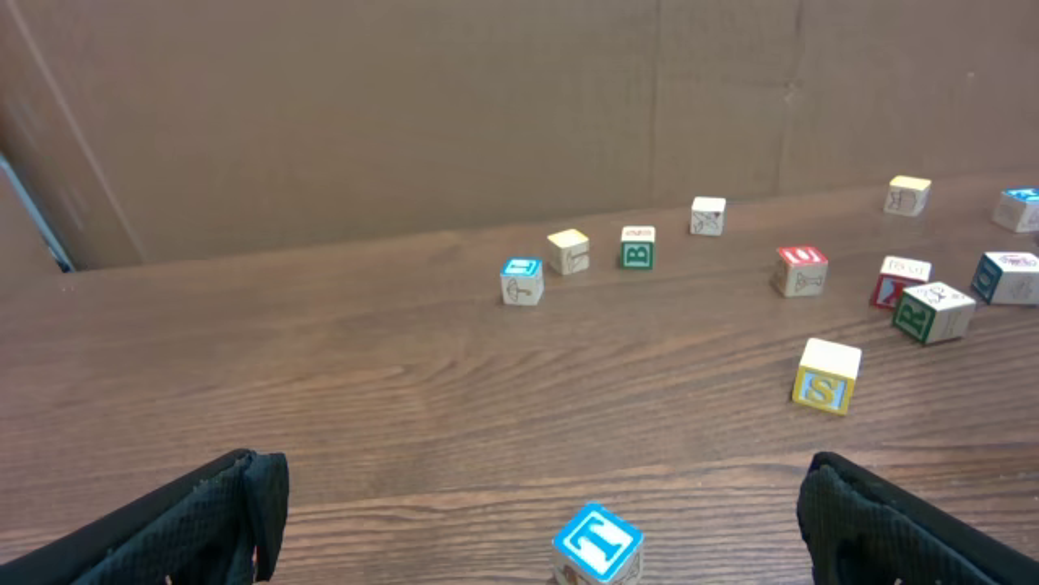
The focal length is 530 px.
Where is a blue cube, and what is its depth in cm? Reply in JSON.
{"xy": [1005, 278], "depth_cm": 38.4}
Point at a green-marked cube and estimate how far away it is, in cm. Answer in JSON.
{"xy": [926, 312], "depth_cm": 35.8}
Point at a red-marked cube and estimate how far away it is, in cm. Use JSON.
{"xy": [898, 280], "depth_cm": 38.9}
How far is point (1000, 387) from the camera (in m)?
0.32
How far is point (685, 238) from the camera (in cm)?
54.5
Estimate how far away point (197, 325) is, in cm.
49.4
